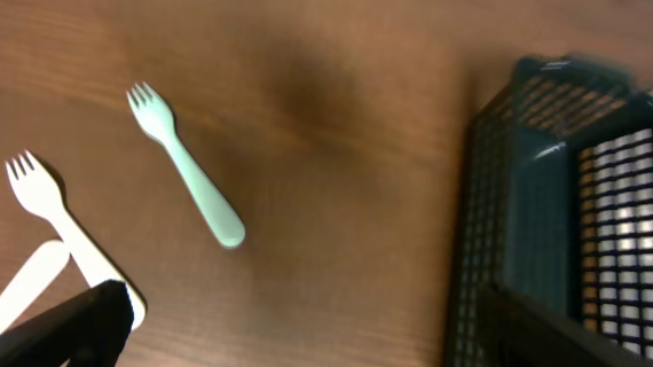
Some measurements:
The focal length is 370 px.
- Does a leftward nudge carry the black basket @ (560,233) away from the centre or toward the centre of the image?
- Toward the centre
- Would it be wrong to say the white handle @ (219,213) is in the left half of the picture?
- No
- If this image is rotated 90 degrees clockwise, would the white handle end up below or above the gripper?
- Above
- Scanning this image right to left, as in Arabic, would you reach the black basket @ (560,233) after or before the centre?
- Before
